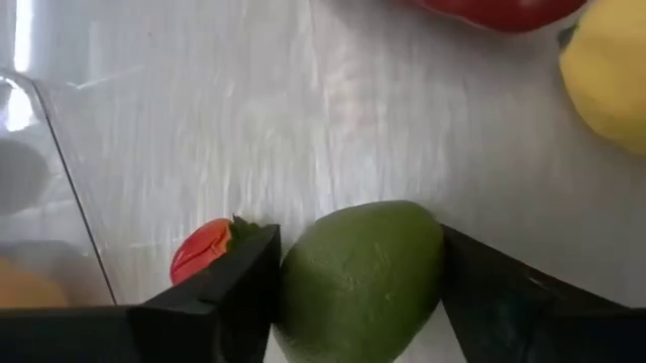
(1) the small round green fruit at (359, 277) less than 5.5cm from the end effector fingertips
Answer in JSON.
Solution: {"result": true}
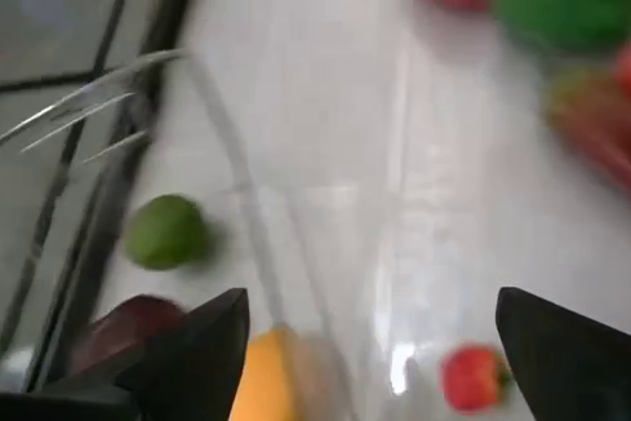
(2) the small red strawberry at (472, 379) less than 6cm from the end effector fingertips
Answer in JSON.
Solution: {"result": false}
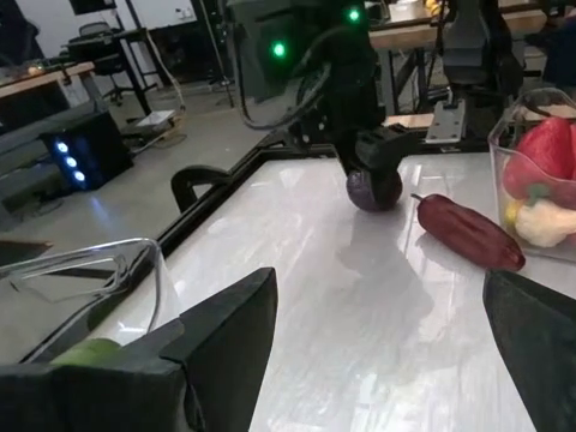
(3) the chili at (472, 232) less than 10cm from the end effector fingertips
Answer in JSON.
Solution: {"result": false}
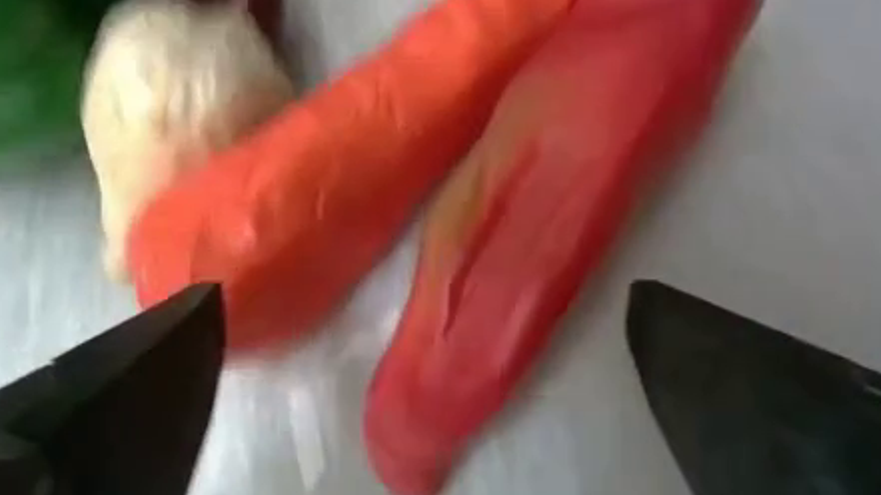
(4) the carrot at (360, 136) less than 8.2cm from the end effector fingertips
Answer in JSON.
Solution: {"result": true}
